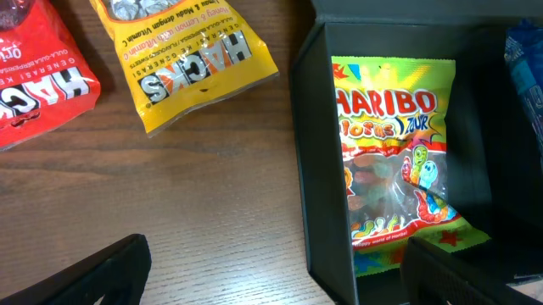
I need to point straight at the yellow packet near 195,56. How much left/right, how much up/down? Measure in centimetres.
The offset is 5.9 cm to the left and 4.6 cm up.
how far ahead along the gripper direction is the crinkled red packet near 49,85
Measure in centimetres.
About 11.6 cm.
Tell me how to nudge the arm so it's aiming right at the Haribo packet near 393,90. Measure in centimetres.
Adjust 10.4 cm to the right and 1.6 cm up.
